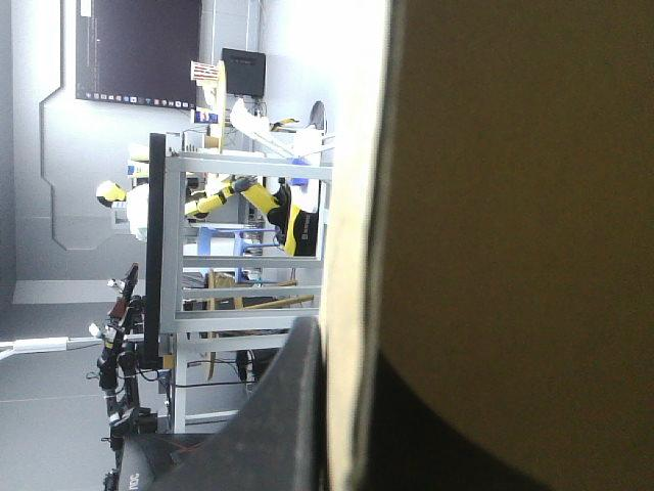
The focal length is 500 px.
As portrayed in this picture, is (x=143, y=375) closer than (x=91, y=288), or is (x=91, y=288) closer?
(x=143, y=375)

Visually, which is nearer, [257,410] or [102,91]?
[257,410]

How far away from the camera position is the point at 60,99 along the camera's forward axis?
495.6cm

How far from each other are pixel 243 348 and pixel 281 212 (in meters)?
1.638

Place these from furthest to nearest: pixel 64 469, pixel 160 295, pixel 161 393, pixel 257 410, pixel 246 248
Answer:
pixel 246 248 → pixel 64 469 → pixel 161 393 → pixel 160 295 → pixel 257 410

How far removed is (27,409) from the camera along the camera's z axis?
331.2 centimetres

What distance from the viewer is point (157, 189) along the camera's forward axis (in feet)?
5.178

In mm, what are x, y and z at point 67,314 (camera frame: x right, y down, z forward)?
(-2447, 911, 4903)

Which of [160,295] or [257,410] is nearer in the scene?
[257,410]

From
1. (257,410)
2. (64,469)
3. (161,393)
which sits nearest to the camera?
(257,410)

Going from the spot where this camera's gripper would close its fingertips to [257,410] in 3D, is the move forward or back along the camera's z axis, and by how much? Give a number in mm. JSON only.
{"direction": "back", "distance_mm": 41}

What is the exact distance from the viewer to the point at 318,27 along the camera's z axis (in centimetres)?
346.4

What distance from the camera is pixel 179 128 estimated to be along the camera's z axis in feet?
17.189

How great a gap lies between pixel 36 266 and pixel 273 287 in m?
3.522

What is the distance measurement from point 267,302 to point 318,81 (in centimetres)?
151.9

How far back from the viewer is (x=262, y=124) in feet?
7.233

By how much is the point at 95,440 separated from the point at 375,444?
3.560m

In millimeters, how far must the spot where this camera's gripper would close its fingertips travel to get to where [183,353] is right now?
1858

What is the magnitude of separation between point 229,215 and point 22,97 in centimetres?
222.5

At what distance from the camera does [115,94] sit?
500.3cm

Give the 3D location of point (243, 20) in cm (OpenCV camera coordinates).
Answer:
(-79.6, -200.8, 512.8)

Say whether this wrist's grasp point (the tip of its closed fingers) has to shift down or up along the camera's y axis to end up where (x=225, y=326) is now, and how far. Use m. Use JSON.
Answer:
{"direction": "down", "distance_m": 0.356}

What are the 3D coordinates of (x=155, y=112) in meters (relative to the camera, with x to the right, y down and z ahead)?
(-1.696, -1.098, 5.164)

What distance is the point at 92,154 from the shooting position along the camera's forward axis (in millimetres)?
5136

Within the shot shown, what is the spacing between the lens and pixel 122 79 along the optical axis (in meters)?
4.981

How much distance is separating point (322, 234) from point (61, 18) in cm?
358.2

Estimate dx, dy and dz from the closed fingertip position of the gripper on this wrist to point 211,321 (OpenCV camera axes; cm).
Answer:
(-40.1, 33.3, 169.1)
